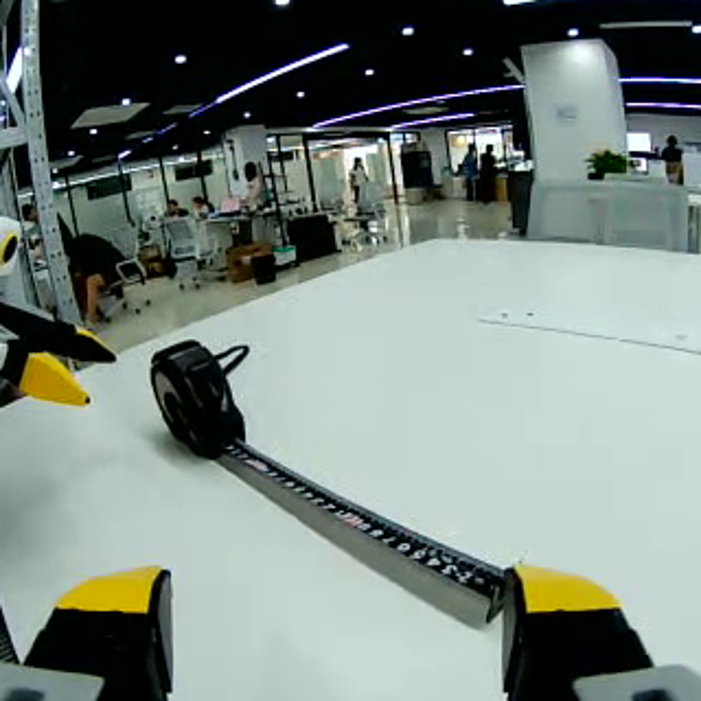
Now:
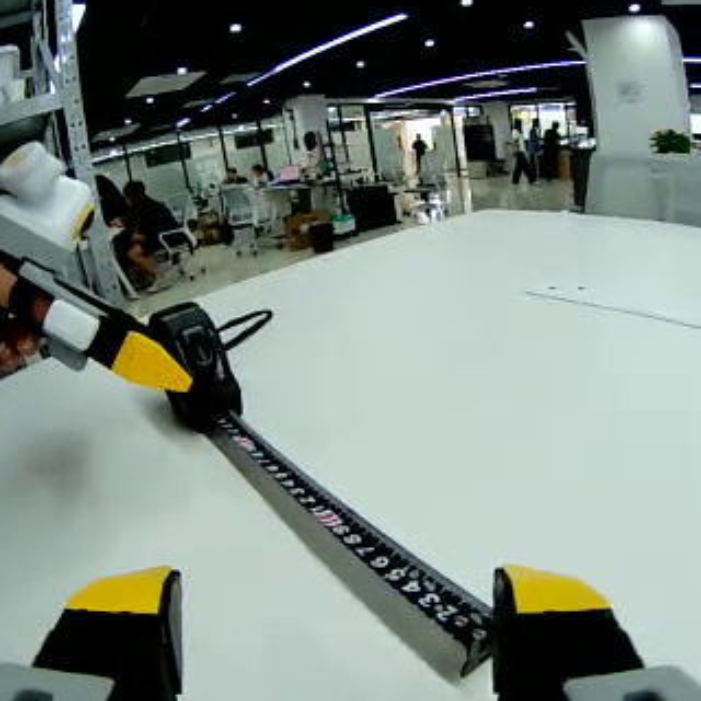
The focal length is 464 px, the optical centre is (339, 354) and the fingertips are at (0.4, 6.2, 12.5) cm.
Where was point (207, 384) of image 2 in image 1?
[213, 415]
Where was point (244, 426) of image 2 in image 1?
[252, 450]
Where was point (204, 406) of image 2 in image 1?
[213, 434]
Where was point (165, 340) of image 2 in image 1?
[173, 376]
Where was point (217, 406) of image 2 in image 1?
[224, 434]
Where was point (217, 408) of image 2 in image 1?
[224, 436]
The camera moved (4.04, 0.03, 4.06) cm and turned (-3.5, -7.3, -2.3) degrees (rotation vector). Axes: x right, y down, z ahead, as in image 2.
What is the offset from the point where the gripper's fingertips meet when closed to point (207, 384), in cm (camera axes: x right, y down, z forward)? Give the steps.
In image 1: (213, 415)
Lens distortion: small
With the camera's turn undone = (213, 415) rotated by (3.5, 7.3, 2.3) degrees = (274, 381)
Disparity in x = 274 − 207 = 67 px
Pixels from centre = 274 − 339 = -65 px
Depth = (focal length × move right − pixels from centre × move ahead) / disparity = (464 × 4.04 − (-65) × 4.06) / 67 = (1874.56 − (-263.9)) / 67 = 2138.46 / 67 = 31.9 cm
Right of the camera ≈ -9.4 cm
Down from the camera ≈ 2.1 cm
Offset = (right, down, depth) − fingertips = (-9.4, 2.1, 31.9) − (0.4, 6.2, 12.5) = (-9.8, -4.1, 19.4) cm
Would the fingertips close on that exact spot? no
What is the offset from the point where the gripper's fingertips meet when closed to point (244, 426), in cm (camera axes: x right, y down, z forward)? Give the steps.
In image 1: (252, 450)
Lens distortion: small
With the camera's turn undone = (252, 450) rotated by (3.5, 7.3, 2.3) degrees = (310, 417)
Disparity in x = 310 − 244 = 66 px
Pixels from centre = 310 − 339 = -29 px
Depth = (focal length × move right − pixels from centre × move ahead) / disparity = (464 × 4.04 − (-29) × 4.06) / 66 = (1874.56 − (-117.74)) / 66 = 1992.3 / 66 = 30.2 cm
Right of the camera ≈ -6.4 cm
Down from the camera ≈ 4.7 cm
Offset = (right, down, depth) − fingertips = (-6.4, 4.7, 30.2) − (0.4, 6.2, 12.5) = (-6.8, -1.5, 17.7) cm
Would the fingertips close on that exact spot? no
